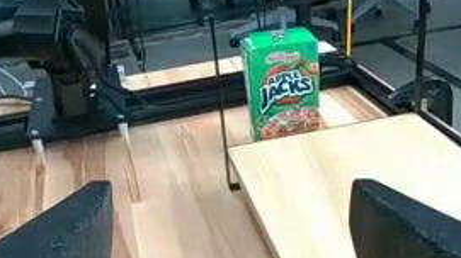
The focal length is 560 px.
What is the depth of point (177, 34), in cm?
391.5
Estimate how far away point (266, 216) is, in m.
0.433
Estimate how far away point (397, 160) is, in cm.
48.4
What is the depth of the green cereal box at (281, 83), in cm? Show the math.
Real size ≈ 7.7 cm
Endpoints: (247, 87), (318, 79)
Size in the image = √((318 - 247)² + (87 - 79)²) = 71 px
Distance = focal length × real size / size in the image = 560 × 7.7 / 71 = 60.7 cm
